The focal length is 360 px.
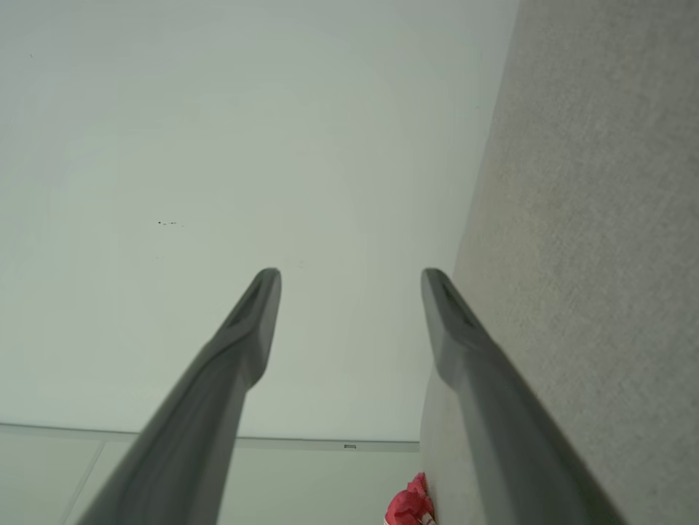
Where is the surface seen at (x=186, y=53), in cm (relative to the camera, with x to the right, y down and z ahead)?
(-23.9, -30.6, 50.9)

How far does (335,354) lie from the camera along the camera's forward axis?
2.919 ft

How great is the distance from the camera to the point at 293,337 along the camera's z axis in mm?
859

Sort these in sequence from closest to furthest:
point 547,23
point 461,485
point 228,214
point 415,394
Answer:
point 547,23
point 461,485
point 228,214
point 415,394

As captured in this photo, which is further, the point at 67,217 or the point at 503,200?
the point at 67,217

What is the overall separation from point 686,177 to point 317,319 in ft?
2.383

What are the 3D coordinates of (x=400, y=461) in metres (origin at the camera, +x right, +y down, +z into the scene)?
(0.159, 0.626, 1.120)

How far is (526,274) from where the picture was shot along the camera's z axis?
268 mm

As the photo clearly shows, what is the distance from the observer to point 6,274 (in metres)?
0.758

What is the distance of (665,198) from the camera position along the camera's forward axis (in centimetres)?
15.2

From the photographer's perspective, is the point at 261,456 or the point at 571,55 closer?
the point at 571,55

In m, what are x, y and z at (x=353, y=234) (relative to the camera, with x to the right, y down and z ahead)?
(0.007, -0.054, 0.681)

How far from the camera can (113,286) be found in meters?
0.768

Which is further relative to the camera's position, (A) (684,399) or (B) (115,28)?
(B) (115,28)

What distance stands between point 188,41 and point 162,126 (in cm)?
14.1

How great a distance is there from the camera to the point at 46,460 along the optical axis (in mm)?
897

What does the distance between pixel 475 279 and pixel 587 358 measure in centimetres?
18.5

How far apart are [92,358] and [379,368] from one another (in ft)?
2.481

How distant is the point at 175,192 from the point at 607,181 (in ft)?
2.116

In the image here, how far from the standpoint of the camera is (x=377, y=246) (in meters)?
0.696

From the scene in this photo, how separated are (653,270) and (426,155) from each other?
0.465 meters

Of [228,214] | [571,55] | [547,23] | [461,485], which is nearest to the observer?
[571,55]

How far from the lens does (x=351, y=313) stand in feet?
2.639
